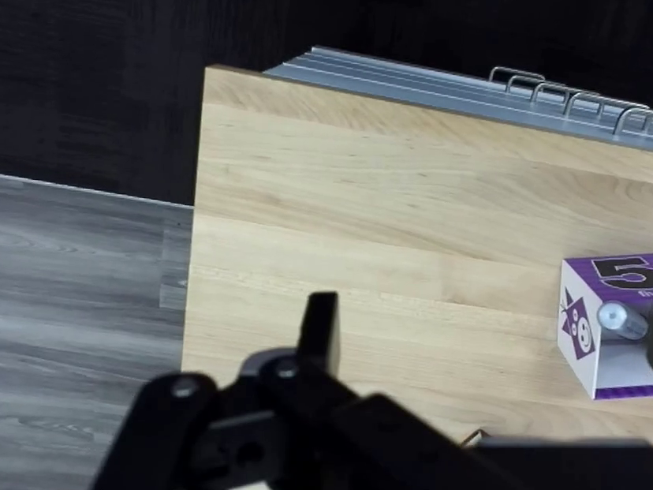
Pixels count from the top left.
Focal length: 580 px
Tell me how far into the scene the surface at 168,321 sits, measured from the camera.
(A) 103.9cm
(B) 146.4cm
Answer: (B) 146.4cm
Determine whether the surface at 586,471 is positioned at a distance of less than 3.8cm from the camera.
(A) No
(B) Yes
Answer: (A) No
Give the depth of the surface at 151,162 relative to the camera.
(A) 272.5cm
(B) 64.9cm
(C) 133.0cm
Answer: (C) 133.0cm
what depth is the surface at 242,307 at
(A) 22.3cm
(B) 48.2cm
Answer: (B) 48.2cm
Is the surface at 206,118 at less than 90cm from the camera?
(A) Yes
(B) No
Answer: (A) Yes
